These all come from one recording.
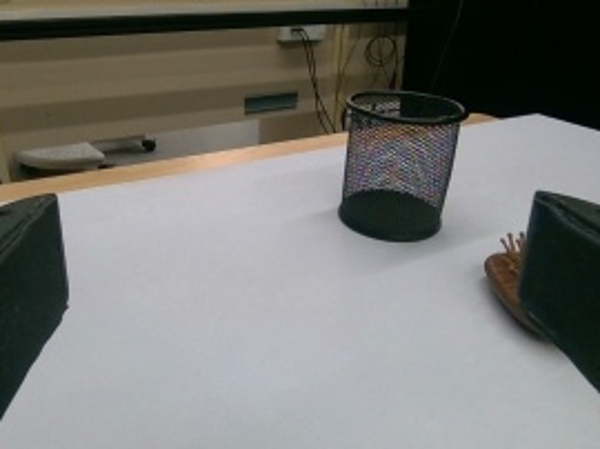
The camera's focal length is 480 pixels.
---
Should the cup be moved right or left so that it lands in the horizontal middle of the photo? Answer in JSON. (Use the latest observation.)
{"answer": "left"}
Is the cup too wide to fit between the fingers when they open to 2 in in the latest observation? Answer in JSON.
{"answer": true}
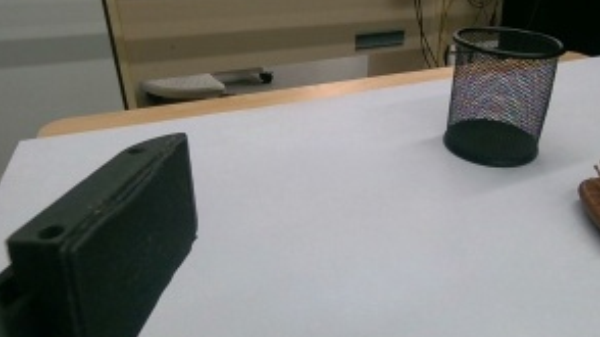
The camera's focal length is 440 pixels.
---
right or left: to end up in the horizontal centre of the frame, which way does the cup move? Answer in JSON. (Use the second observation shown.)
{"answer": "left"}
